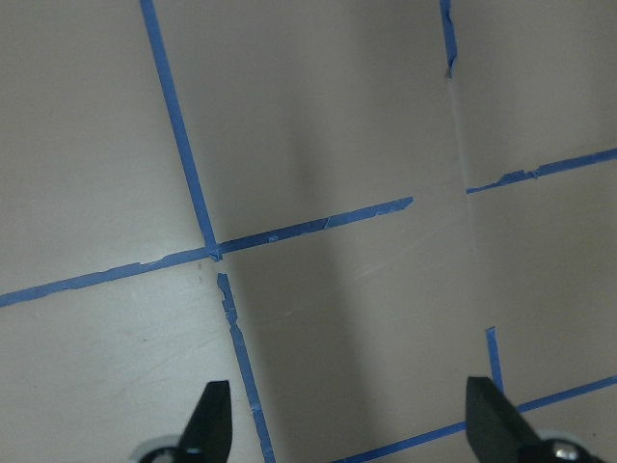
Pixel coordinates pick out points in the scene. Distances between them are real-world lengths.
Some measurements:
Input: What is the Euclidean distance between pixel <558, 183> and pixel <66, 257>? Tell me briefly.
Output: About 17.8 inches.
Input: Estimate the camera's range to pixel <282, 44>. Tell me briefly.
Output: 14.7 inches.
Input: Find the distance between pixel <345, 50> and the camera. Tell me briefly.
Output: Approximately 15.0 inches.
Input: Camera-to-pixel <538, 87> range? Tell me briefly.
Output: 16.2 inches.
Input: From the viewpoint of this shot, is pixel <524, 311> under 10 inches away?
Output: No.
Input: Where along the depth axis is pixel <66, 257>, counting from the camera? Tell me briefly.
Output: Estimated at 14.8 inches.
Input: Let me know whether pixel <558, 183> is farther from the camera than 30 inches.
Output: No.
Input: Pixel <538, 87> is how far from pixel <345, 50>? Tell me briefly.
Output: 7.2 inches or so.
